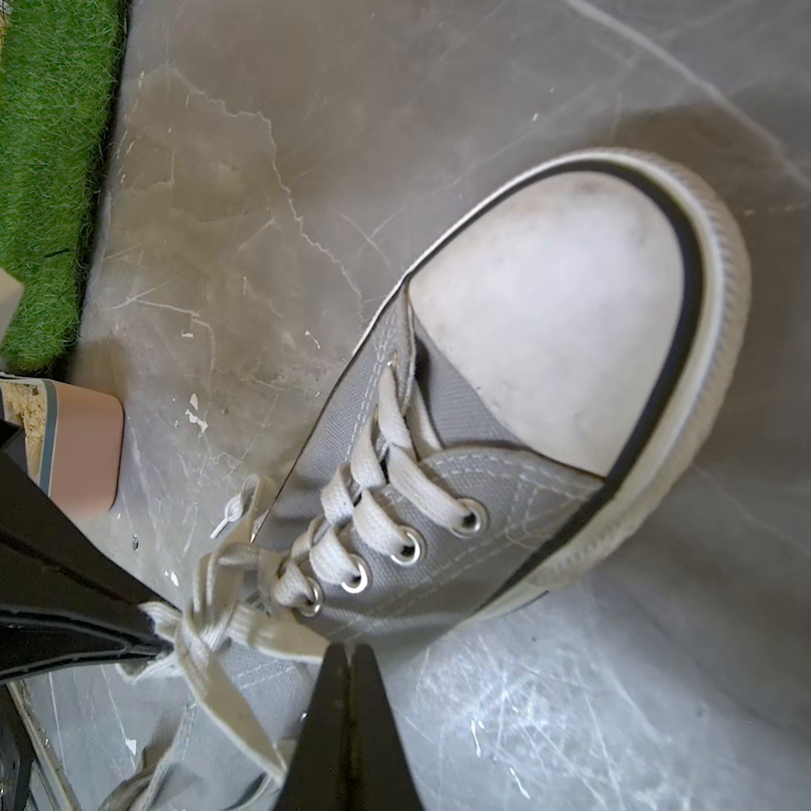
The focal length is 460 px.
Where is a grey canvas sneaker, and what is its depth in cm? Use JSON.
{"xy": [518, 418], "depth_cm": 10.1}
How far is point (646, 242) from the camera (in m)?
0.090
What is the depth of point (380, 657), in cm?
12.8
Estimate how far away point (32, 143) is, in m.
0.447
